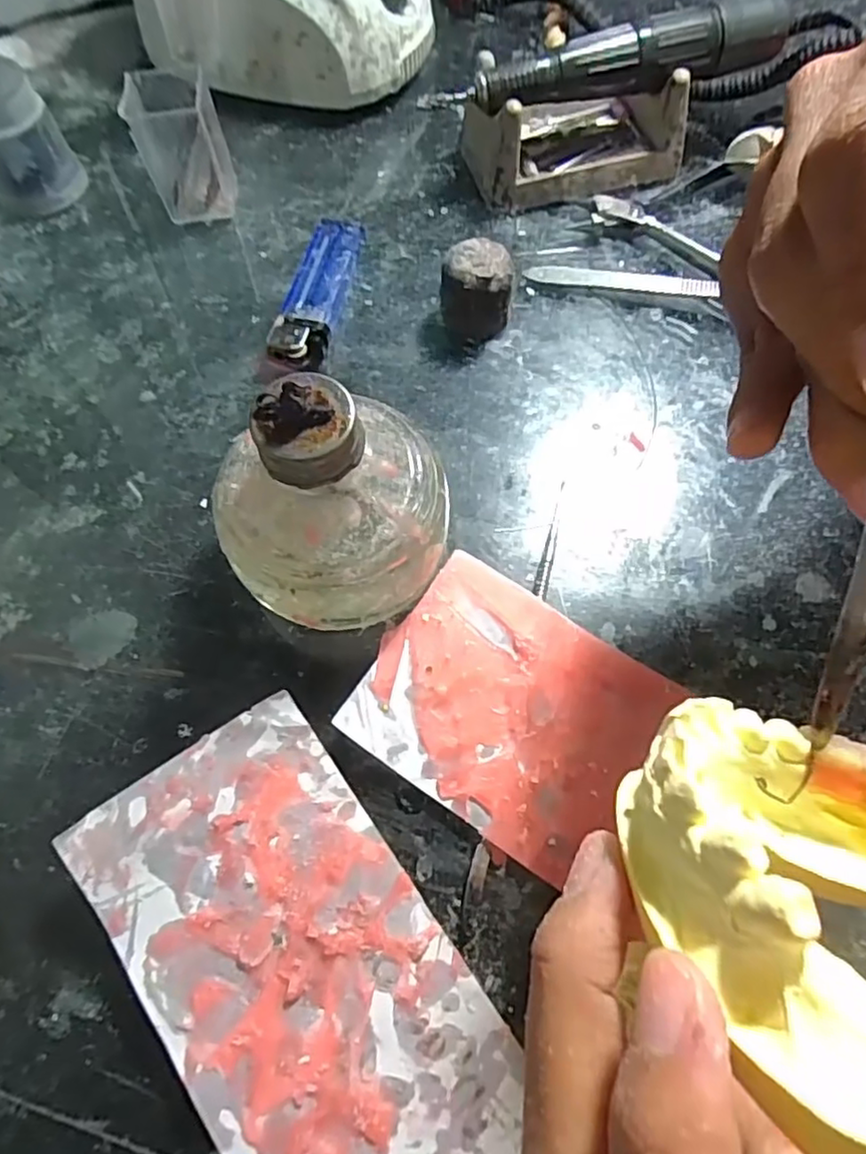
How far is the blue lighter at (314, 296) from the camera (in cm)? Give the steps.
Edges: (344, 221), (286, 373)
Physical size ≈ 7.3 cm
Size in the image = √((344 - 286)² + (373 - 221)²) = 163 px
Focal length ≈ 640 px
Distance = focal length × physical size / size in the image = 640 × 7.3 / 163 = 28.7 cm
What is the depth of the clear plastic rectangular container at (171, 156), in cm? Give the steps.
Edges: (153, 69), (204, 223)
Physical size ≈ 7.7 cm
Size in the image = √((204 - 153)² + (223 - 69)²) = 162 px
Distance = focal length × physical size / size in the image = 640 × 7.7 / 162 = 30.4 cm
